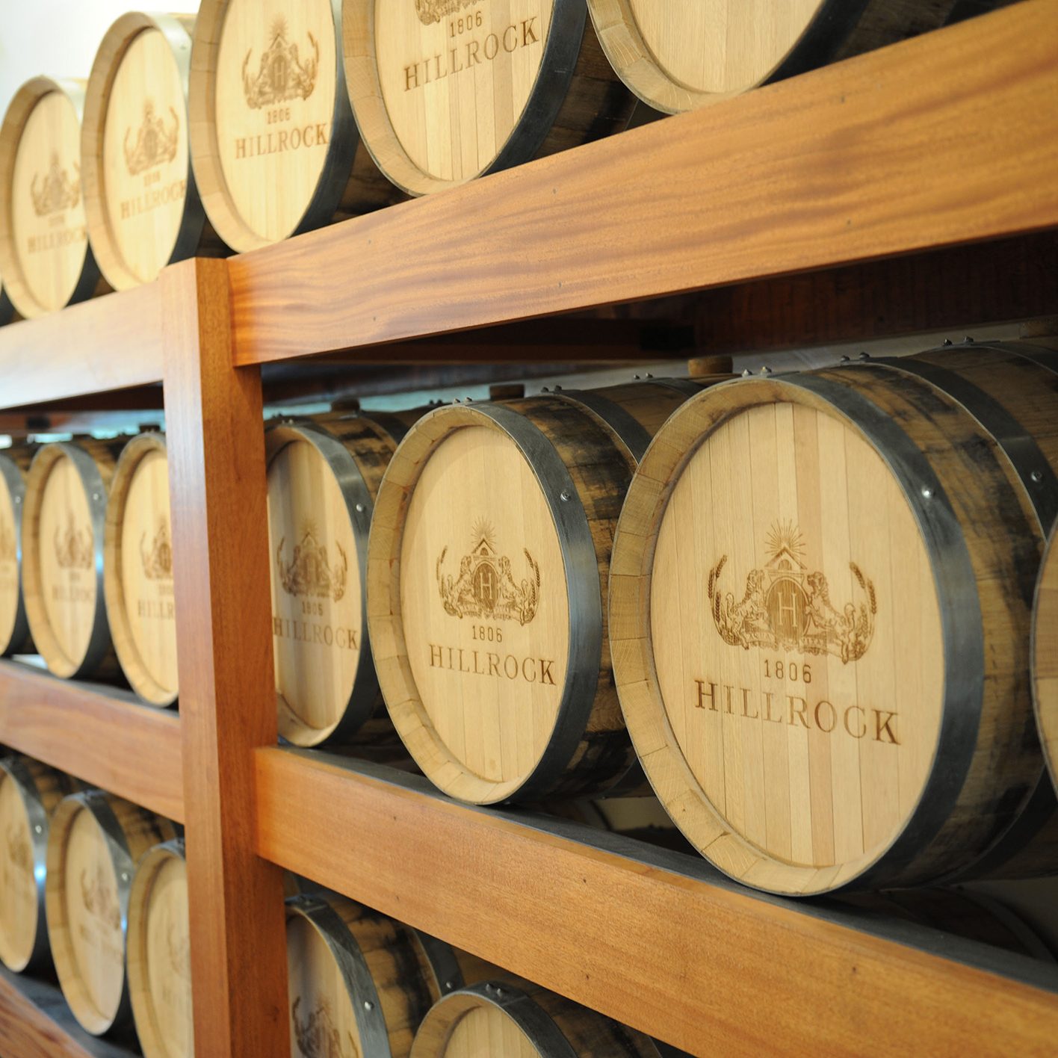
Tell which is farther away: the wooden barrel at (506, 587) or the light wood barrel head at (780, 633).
wooden barrel
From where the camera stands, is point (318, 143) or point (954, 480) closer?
point (954, 480)
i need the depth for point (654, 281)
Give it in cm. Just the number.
193
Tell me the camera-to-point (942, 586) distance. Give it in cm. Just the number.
175
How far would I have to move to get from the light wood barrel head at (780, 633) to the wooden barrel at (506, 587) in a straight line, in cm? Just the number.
46
